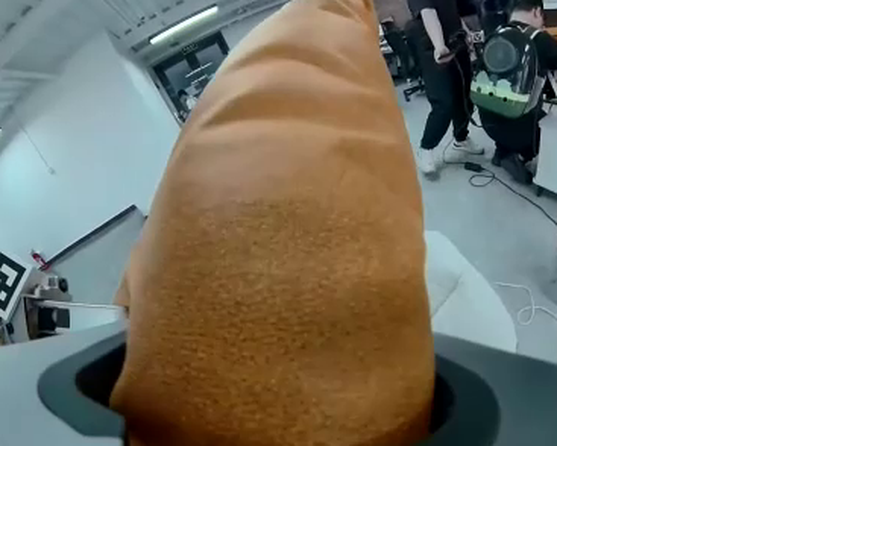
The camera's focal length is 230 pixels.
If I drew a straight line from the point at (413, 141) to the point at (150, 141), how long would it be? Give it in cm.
332

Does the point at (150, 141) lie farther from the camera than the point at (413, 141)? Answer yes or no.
yes

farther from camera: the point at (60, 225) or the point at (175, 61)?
point at (175, 61)

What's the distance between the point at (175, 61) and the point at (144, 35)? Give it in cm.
133

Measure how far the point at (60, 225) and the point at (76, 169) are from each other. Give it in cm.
115

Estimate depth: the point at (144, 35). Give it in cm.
265

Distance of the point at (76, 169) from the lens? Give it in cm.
272

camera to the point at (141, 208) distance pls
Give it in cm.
332

